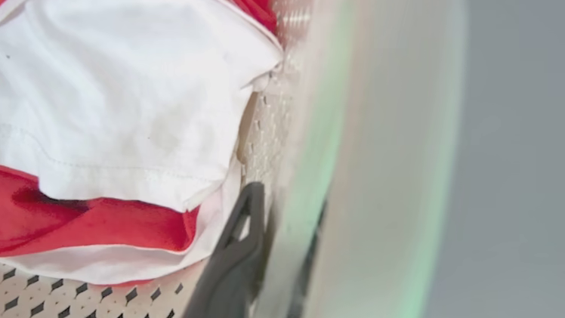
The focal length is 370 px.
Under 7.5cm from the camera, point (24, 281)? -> no
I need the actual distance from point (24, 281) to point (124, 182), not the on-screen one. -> 8.0cm
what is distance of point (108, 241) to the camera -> 17.8cm
